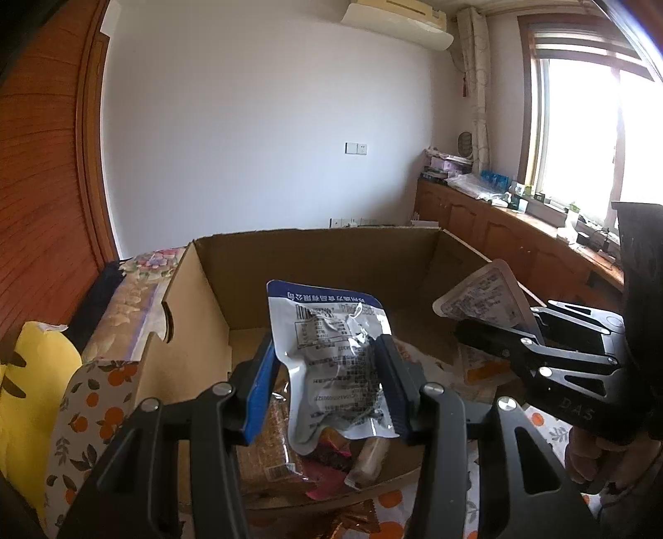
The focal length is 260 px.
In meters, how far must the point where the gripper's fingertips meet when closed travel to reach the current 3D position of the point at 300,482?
0.113

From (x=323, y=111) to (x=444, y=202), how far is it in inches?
43.87

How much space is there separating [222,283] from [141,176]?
1.814 meters

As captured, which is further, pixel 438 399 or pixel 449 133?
pixel 449 133

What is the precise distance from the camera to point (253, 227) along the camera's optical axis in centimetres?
185.0

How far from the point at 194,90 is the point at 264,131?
614 millimetres

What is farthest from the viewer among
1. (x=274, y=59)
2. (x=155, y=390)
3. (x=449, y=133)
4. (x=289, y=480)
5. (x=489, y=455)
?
(x=449, y=133)

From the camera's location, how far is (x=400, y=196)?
204.5cm

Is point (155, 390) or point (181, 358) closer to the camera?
point (155, 390)

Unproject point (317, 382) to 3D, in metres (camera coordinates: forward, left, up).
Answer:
(0.103, 0.005, -0.046)

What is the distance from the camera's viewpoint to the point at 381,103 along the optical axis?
159.7 centimetres

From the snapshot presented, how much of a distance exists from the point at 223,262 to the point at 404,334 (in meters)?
0.237

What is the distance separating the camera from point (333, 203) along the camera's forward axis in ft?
6.342

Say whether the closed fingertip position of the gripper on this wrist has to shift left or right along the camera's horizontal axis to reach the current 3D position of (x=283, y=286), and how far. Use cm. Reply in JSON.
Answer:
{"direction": "left", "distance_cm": 2.4}

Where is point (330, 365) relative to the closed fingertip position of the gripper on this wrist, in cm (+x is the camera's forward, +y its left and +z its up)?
(-2.4, -0.1, -0.5)

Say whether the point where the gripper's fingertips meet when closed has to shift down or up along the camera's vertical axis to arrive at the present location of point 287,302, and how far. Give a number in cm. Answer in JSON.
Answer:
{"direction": "up", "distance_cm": 2.1}

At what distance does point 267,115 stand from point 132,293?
141.9 cm

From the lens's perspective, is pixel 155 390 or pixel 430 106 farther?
pixel 430 106

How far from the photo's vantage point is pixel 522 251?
1137 millimetres

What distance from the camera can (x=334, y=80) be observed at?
143.5 cm

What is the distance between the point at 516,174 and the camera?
138.9 cm

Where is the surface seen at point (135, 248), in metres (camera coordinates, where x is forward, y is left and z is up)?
(1.612, 1.564, 0.211)

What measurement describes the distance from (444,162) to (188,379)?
6.799ft

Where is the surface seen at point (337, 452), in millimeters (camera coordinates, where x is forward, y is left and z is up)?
(168, -7, -141)

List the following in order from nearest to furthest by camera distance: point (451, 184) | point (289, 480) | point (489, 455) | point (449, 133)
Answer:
point (489, 455), point (289, 480), point (451, 184), point (449, 133)

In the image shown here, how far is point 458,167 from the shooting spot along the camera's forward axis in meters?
1.720

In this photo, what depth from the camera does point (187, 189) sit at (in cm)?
155.0
